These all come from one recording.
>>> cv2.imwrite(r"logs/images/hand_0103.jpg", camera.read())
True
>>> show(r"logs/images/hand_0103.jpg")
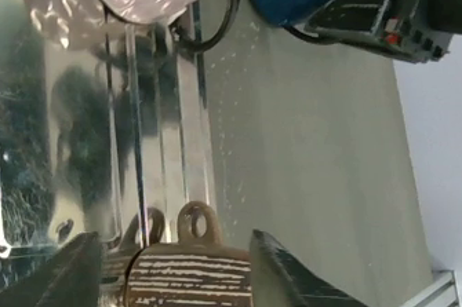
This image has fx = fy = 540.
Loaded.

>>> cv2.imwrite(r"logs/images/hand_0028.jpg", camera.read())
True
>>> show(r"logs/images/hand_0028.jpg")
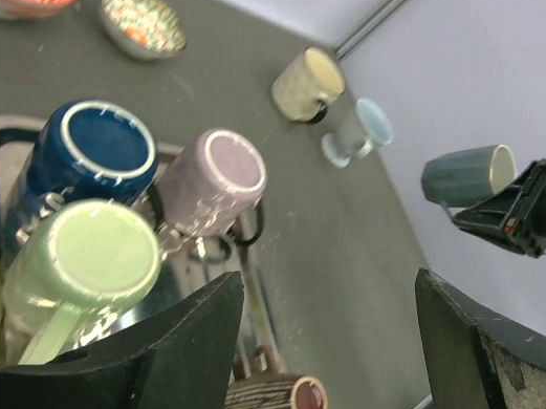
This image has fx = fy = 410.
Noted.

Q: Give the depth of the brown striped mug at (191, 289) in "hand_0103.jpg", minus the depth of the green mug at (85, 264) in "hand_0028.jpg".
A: 4.5cm
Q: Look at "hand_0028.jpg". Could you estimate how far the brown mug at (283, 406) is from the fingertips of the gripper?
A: 23.0cm
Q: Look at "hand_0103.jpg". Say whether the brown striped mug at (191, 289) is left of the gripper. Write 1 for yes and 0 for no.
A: 0
